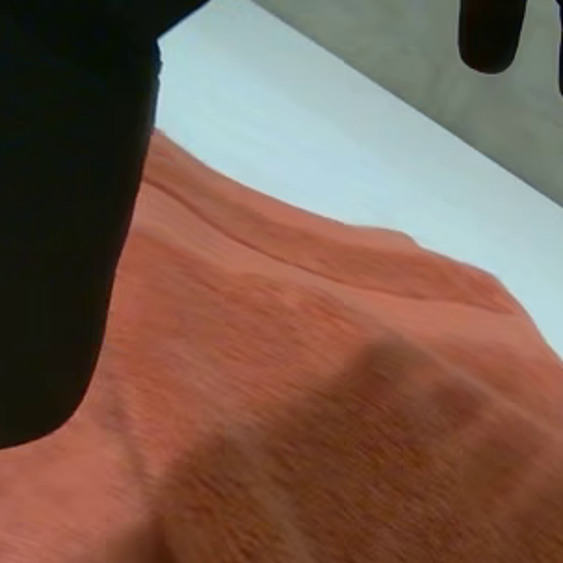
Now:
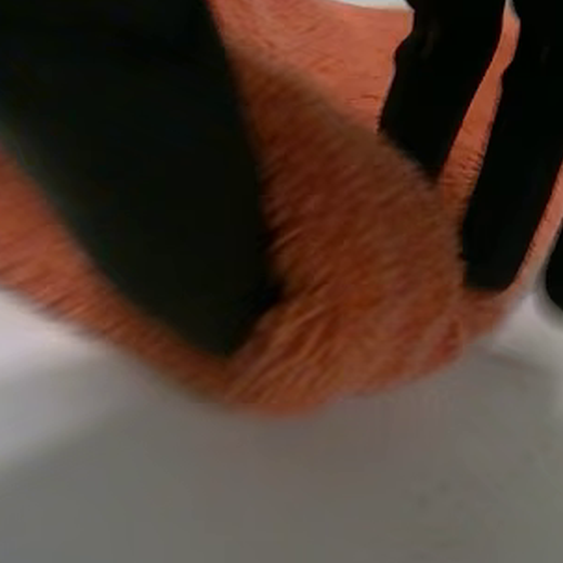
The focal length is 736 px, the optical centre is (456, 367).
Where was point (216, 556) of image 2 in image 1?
out of view
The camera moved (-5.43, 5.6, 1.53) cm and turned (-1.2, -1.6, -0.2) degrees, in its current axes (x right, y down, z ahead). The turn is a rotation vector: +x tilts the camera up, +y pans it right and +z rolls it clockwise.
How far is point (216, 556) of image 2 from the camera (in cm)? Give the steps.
Same point in image 1: out of view, so can't triangulate
Depth by eye ≈ 11.9 cm
